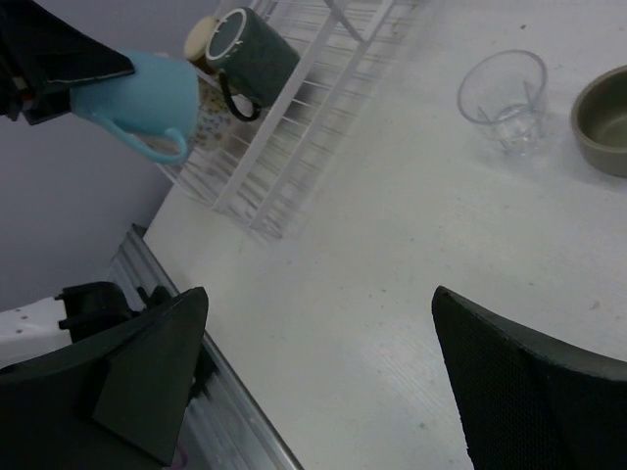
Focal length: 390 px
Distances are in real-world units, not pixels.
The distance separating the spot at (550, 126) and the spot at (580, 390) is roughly 12.8 in.
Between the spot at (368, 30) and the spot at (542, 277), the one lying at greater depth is the spot at (368, 30).
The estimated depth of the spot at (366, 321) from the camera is 14.8 in.
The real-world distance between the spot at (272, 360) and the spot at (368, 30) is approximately 15.0 in.
